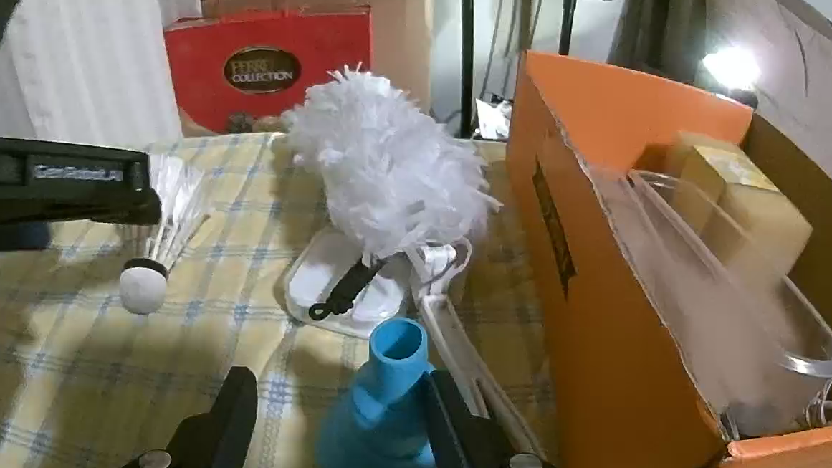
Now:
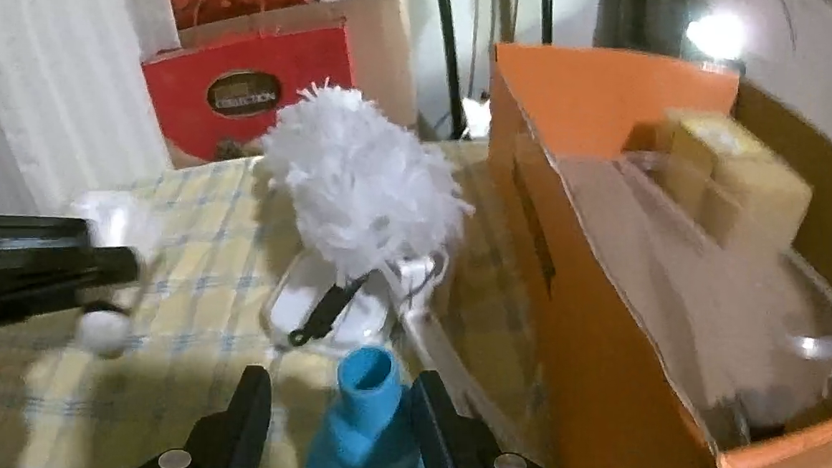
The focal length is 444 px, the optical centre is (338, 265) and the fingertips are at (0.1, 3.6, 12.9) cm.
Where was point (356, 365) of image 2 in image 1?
[387, 333]
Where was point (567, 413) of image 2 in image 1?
[573, 406]
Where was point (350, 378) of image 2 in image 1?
[381, 345]
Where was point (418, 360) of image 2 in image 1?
[433, 345]
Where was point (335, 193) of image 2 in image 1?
[371, 174]
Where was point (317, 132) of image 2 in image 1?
[350, 113]
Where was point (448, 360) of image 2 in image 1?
[462, 348]
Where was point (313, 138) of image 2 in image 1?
[346, 119]
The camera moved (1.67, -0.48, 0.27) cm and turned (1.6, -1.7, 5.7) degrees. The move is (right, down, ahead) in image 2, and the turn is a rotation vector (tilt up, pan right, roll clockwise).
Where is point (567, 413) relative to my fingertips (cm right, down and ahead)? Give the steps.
Match in image 1: (573, 406)
Lens distortion: too large to triangulate
Estimated depth: about 14.3 cm
Right of the camera: about 8.5 cm
Down from the camera: about 5.5 cm
Offset = (right, down, depth) - fingertips = (8.5, 5.5, 14.3) - (0.1, 3.6, 12.9) = (8.4, 1.9, 1.4) cm
Would closing now pinch that exact spot? no
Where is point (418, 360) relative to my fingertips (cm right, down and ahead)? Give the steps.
Match in image 1: (433, 345)
Lens distortion: small
With the camera's turn undone = (433, 345) rotated by (-1.6, 1.7, -5.7) degrees = (456, 348)
Shift in x = 456 - 418 = 38 px
Pixels from centre = 456 - 338 = 118 px
Depth = (focal length * move right - pixels from centre * move ahead) / shift = (444 * 1.67 - 118 * 0.27) / 38 = (741.48 - 31.86) / 38 = 709.62 / 38 = 18.7 cm
Right of the camera: about 3.5 cm
Down from the camera: about 4.1 cm
Offset = (right, down, depth) - fingertips = (3.5, 4.1, 18.7) - (0.1, 3.6, 12.9) = (3.4, 0.5, 5.8) cm
Would closing now pinch that exact spot? no
